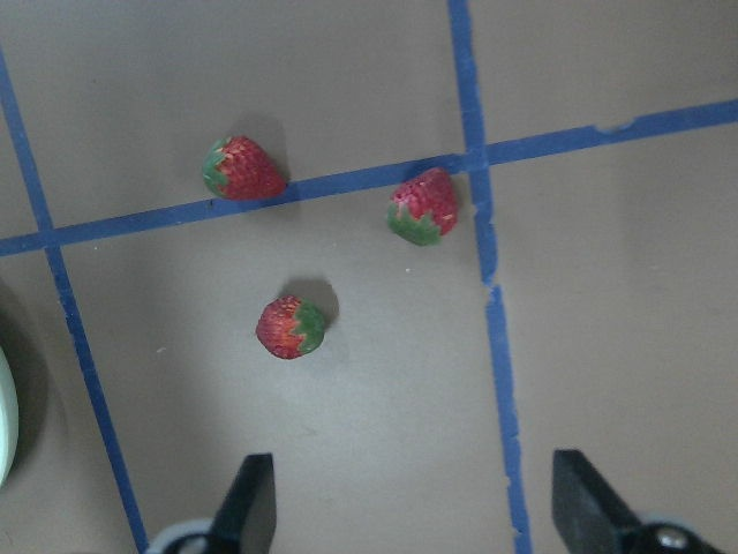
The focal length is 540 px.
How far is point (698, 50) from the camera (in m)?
0.231
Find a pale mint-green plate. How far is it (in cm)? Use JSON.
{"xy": [8, 401], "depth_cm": 30.3}
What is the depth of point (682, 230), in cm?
24.9
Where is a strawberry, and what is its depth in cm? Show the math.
Pixel: (239, 172)
Edges: (203, 167), (275, 167)
Span in the image = 275 − 203 = 72 px
Actual span ≈ 3.3 cm
Depth = focal length × actual span / span in the image = 540 × 3.3 / 72 = 24.8 cm
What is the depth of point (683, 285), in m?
0.255
